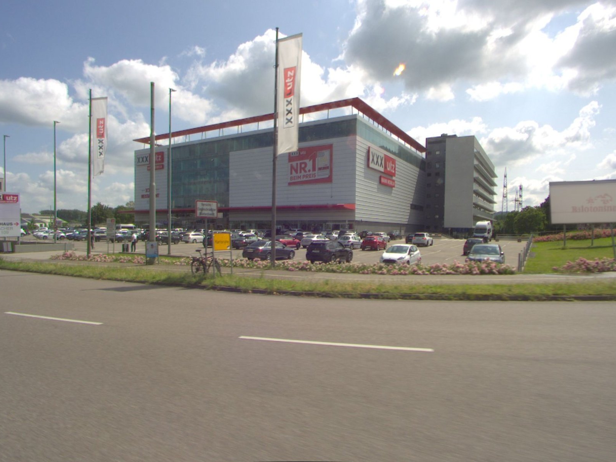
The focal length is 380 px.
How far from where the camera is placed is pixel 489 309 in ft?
25.9

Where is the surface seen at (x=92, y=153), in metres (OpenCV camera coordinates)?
(-14.86, -5.12, 25.84)

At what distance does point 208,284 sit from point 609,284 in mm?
11141

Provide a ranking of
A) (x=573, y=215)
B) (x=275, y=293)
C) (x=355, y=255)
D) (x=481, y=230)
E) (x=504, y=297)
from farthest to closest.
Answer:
(x=481, y=230) > (x=573, y=215) > (x=355, y=255) > (x=275, y=293) > (x=504, y=297)

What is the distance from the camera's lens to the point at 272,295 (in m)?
10.5

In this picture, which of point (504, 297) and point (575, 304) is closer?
point (575, 304)

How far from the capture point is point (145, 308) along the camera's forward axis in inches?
325

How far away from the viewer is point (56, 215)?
41.3 meters

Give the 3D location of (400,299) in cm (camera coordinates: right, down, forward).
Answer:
(231, 165, 948)

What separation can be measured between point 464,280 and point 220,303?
7.55 meters

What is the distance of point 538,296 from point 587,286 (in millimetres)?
1540

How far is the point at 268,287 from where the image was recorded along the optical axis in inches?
450

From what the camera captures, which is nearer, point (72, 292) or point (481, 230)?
point (72, 292)

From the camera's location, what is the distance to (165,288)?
12002 millimetres

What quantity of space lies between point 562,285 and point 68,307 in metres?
11.9

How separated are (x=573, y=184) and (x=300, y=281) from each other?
44.1 m

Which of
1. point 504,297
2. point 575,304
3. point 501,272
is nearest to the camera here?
point 575,304

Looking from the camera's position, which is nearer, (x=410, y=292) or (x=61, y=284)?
(x=410, y=292)

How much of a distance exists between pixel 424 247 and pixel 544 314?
37692 millimetres

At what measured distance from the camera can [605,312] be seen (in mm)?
7470

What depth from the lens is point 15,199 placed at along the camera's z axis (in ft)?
121

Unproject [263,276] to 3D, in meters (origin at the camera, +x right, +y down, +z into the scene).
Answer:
(-1.58, 1.55, 13.33)

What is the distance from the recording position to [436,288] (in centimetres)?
991
